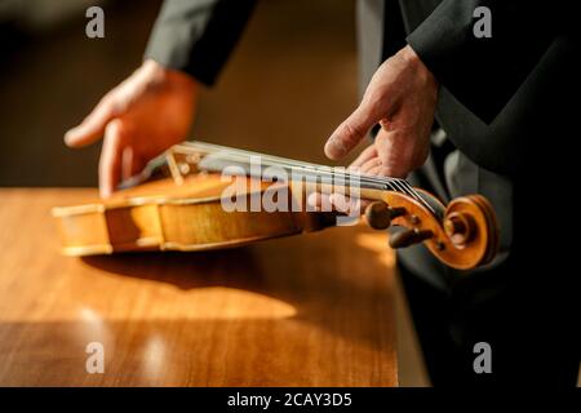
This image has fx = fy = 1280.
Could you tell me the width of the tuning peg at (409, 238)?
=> I'd put it at 1.2 cm.
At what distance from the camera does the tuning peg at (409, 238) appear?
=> Looks like 103.0 cm.
